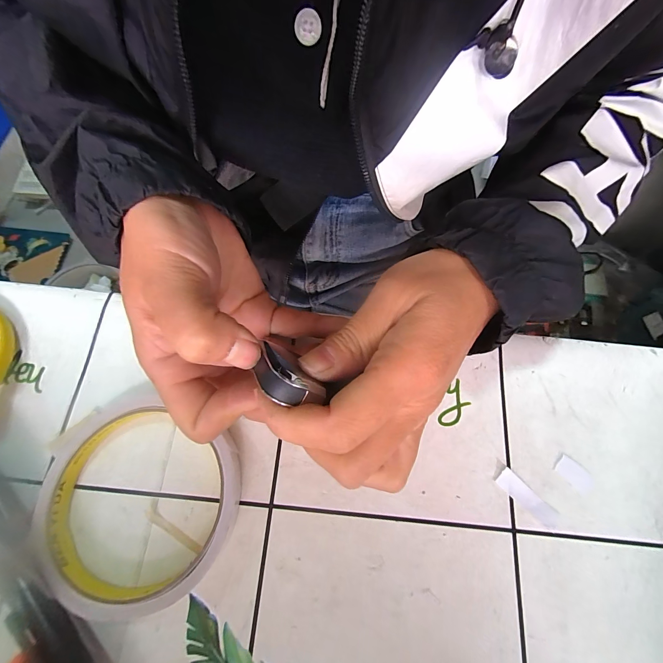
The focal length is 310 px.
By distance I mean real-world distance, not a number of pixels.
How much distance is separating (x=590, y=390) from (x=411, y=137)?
0.174 m

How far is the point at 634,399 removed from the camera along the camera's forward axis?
17.3 centimetres

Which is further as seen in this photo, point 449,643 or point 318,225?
point 318,225

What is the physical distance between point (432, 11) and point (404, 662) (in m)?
0.277

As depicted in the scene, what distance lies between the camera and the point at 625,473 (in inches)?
6.34

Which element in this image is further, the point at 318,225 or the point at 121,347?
the point at 318,225

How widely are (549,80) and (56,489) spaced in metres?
0.305

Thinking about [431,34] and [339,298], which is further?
[339,298]

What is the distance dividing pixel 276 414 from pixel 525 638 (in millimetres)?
155

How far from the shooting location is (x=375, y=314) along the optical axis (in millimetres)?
124

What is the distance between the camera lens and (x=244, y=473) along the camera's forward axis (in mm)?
157

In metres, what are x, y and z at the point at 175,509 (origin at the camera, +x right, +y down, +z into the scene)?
(-0.077, 0.088, 0.152)

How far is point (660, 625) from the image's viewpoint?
14.0 centimetres

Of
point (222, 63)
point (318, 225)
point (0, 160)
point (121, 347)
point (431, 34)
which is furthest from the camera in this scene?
point (0, 160)

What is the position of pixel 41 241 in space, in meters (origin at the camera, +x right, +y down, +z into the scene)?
(-0.953, -0.296, 1.012)

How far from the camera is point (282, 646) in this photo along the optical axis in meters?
0.136

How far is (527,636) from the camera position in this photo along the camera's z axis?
13.9 centimetres

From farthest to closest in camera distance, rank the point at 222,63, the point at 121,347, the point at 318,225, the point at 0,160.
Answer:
the point at 0,160 → the point at 318,225 → the point at 121,347 → the point at 222,63

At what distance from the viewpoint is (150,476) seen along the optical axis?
0.509ft

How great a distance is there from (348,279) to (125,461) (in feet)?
0.807

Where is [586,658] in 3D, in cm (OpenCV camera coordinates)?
(11.3, 14.4, 13.6)

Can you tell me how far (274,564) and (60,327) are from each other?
175mm

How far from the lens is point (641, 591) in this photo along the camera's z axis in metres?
0.144
